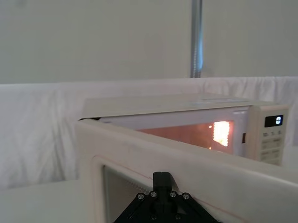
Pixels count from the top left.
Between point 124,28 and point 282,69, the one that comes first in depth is point 124,28.
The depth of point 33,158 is 61.2 cm.
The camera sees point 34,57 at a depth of 75.9 cm.
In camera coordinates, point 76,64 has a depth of 80.8 cm.
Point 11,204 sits 48.2 cm from the camera.
